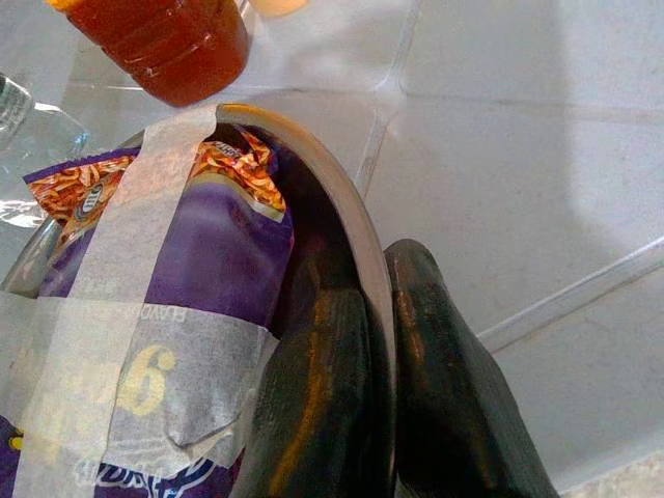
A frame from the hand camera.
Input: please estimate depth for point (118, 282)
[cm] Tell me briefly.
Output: The camera is separated from point (118, 282) by 10.7 cm.
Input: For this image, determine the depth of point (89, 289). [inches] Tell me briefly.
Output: Along the camera's viewing axis, point (89, 289) is 4.3 in out.
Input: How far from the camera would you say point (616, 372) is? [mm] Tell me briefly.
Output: Point (616, 372) has a depth from the camera of 92 mm.
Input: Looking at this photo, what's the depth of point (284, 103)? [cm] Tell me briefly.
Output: In camera coordinates, point (284, 103) has a depth of 18.3 cm.
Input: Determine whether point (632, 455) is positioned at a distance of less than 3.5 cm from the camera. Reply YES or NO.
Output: NO
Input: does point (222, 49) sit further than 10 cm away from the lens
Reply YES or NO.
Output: YES
